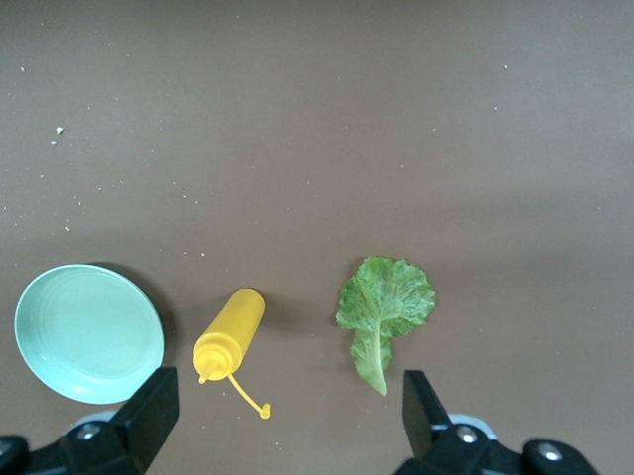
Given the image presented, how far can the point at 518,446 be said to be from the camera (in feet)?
1.746

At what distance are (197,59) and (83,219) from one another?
0.811 ft

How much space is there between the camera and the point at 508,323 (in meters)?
0.492

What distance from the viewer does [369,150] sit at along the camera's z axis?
45.2cm

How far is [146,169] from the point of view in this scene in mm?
469

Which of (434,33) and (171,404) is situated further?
(434,33)

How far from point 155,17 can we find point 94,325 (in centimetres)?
39.5

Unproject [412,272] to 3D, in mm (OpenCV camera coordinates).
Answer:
(115, 42, 475)

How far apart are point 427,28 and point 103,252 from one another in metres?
0.478

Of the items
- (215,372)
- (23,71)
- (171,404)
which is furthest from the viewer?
(23,71)

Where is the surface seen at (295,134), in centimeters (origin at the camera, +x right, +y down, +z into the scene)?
(-2.8, -12.4, 45.1)

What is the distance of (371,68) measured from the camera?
43.1cm

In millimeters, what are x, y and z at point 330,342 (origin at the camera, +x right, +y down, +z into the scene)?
(15, 138, 510)

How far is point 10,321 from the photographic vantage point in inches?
20.64

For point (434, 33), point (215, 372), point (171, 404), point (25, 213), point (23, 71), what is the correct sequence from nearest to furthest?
point (171, 404) → point (215, 372) → point (434, 33) → point (23, 71) → point (25, 213)

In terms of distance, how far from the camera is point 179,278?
49.9 centimetres

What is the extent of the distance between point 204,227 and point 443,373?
0.368 metres

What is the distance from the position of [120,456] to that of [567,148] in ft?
1.670

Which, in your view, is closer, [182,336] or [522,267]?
[522,267]

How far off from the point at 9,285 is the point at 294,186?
1.348 ft

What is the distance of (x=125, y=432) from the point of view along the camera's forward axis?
4.42 inches

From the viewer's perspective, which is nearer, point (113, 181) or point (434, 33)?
point (434, 33)

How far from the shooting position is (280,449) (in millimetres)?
551
